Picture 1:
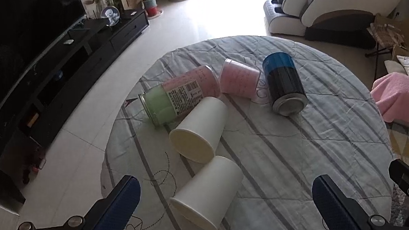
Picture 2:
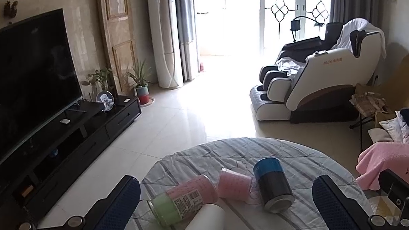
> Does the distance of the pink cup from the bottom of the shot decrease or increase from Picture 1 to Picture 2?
decrease
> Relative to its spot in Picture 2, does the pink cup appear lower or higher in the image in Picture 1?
higher
